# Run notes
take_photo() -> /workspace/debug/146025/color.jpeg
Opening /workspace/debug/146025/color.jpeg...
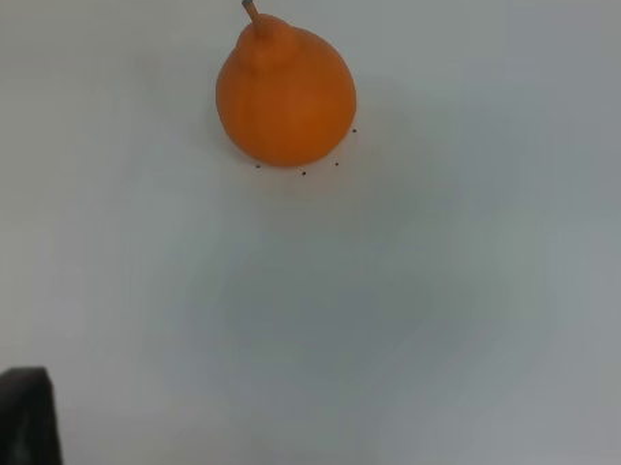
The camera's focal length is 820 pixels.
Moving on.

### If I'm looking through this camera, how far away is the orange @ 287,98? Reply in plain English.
It's about 17.8 inches away.

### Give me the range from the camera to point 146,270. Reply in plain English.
18.5 inches.

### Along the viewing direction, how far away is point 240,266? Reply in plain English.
18.3 inches from the camera.

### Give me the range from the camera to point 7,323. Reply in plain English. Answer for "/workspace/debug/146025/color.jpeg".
17.9 inches, roughly.

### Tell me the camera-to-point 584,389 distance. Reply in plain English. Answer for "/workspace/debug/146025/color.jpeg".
Estimated at 15.7 inches.

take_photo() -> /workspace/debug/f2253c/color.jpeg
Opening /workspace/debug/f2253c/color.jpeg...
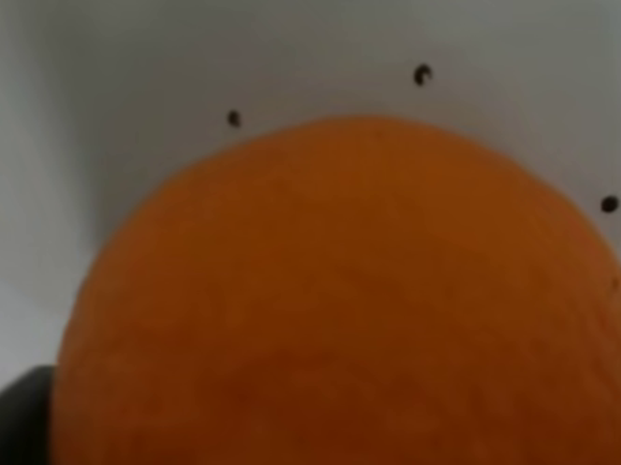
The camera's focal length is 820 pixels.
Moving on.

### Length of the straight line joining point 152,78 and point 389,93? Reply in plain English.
1.6 inches or so.

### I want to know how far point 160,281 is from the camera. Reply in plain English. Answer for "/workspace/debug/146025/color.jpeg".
Roughly 18.3 inches.

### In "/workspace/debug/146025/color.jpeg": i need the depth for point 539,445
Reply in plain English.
About 15.1 inches.

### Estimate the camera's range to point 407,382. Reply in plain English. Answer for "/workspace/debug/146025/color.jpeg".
Somewhere near 16.1 inches.

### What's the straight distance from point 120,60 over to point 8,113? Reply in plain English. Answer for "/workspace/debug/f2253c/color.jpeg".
~0.9 inches

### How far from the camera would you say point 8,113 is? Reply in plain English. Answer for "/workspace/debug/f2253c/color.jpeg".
Roughly 5.7 inches from the viewpoint.

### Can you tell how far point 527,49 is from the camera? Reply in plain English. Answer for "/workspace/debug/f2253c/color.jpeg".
I'd say 5.1 inches.

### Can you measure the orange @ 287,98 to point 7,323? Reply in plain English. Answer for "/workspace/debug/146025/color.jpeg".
Roughly 7.7 inches in a straight line.

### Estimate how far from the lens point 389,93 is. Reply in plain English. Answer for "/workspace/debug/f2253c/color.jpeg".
About 5.3 inches.

